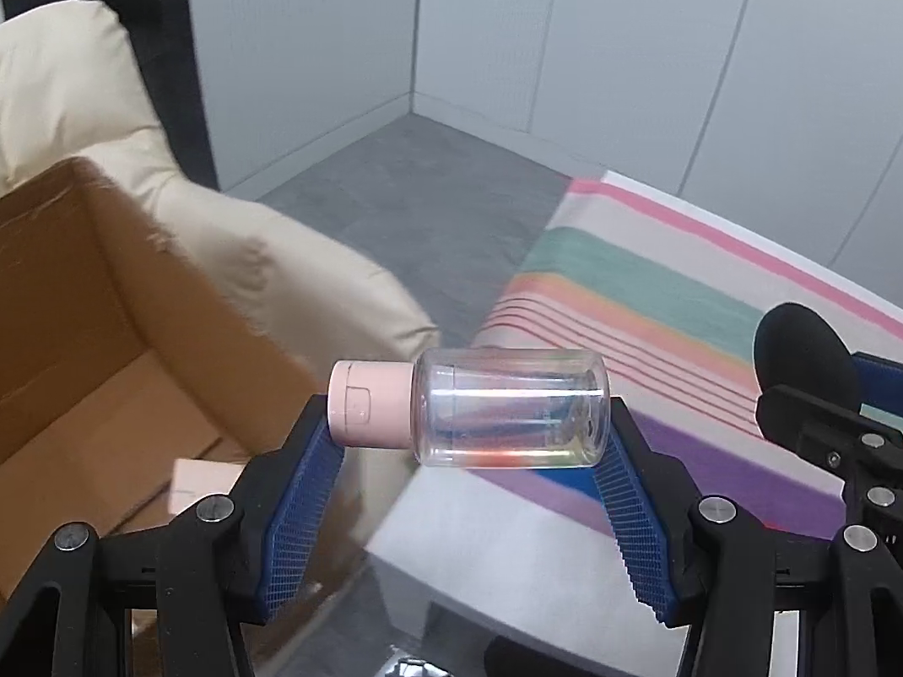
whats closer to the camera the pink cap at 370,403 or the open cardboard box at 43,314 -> The nearer one is the pink cap.
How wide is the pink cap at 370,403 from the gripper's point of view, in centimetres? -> Close to 1.8 centimetres.
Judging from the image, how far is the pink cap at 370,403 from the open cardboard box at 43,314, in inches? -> Around 15.1 inches.
